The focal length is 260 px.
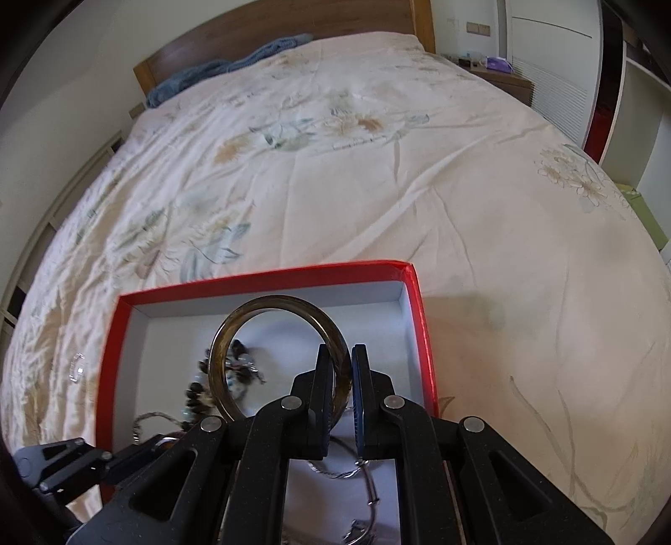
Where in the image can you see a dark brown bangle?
(218, 360)

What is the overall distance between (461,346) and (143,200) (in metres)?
0.469

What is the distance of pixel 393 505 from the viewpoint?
0.301ft

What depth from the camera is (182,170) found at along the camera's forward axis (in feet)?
1.084

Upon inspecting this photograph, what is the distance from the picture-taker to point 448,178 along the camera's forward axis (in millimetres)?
182

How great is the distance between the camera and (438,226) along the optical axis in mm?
161

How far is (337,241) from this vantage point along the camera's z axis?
0.172 metres

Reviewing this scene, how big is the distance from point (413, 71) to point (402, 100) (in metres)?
0.310

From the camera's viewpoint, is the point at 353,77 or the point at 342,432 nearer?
the point at 342,432

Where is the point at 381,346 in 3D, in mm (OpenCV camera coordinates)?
(21, 32, 135)

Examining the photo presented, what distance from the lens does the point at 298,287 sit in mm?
136

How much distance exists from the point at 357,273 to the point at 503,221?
114 millimetres

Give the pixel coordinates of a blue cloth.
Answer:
(226,71)

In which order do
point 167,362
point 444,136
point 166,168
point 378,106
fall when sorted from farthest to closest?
point 166,168 > point 378,106 > point 444,136 > point 167,362

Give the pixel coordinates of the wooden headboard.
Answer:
(268, 29)

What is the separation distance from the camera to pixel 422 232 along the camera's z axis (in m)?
0.161

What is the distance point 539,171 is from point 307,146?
0.821 ft

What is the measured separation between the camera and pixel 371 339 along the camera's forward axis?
0.138 m

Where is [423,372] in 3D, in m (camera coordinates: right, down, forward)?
(0.034, 0.036, 0.101)

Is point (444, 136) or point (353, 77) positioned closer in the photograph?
point (444, 136)
